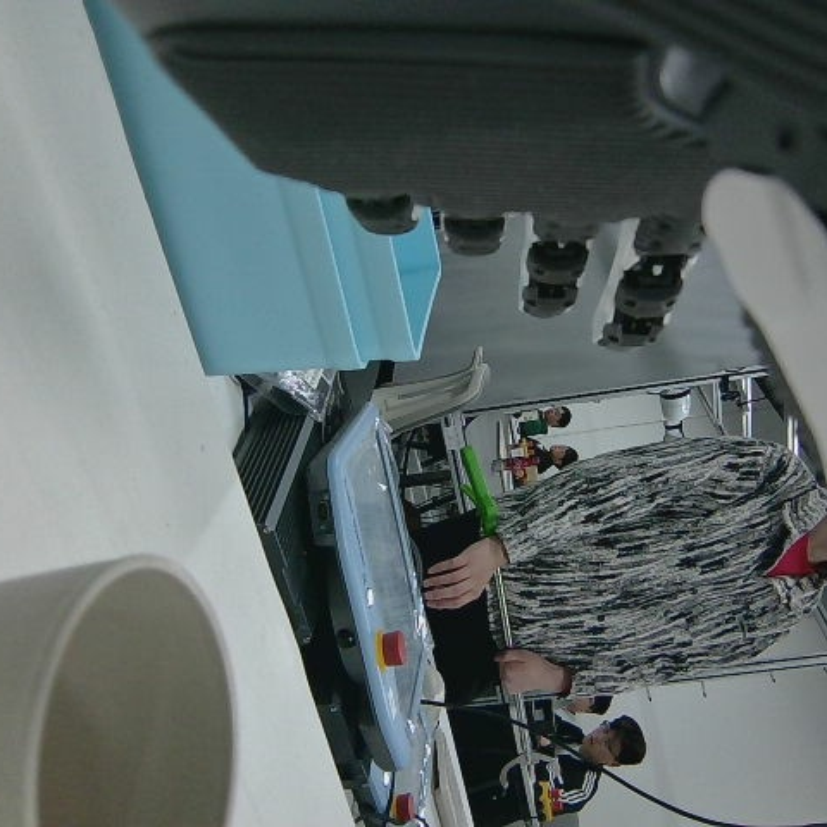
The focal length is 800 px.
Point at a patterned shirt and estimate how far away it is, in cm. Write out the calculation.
Pixel: (641, 550)
Edge pixels: (506, 594), (801, 535)
Span in the image = sqrt((801 - 506)^2 + (594 - 535)^2) = 301 px
Real span: about 57.5 cm
Depth = focal length * real span / span in the image = 800 * 57.5 / 301 = 152.8 cm
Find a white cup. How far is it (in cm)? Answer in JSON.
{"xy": [14, 733], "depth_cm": 12.5}
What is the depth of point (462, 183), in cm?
9.0
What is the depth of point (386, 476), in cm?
82.4
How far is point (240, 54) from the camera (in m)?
0.08
